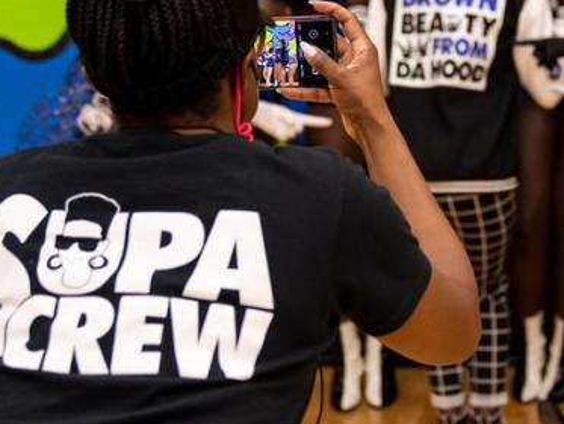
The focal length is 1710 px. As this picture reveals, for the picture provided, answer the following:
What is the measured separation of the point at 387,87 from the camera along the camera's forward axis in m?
4.29

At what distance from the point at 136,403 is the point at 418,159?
102 inches

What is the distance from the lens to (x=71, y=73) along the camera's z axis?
488cm

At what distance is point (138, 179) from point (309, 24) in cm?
43

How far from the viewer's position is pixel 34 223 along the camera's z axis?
1.70 metres

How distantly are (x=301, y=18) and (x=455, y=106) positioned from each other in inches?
86.4

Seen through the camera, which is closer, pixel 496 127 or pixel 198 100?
pixel 198 100

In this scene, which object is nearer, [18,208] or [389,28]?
[18,208]

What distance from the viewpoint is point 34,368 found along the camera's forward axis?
1.65m

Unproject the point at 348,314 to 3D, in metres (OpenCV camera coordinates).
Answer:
(0.07, 0.10, 1.73)

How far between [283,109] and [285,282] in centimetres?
312

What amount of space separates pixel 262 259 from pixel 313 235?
59mm

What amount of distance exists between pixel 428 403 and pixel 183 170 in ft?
10.8

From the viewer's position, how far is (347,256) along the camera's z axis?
66.2 inches

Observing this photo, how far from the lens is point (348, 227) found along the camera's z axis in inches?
66.0

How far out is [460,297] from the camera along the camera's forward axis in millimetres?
1767

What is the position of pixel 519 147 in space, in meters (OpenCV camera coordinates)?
(0.66, -0.18, 4.77)

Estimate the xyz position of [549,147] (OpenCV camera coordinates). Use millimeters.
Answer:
(751, -180, 4772)

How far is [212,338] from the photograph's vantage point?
1626 mm

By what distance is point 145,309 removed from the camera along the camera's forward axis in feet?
5.33

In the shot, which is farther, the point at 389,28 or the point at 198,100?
the point at 389,28
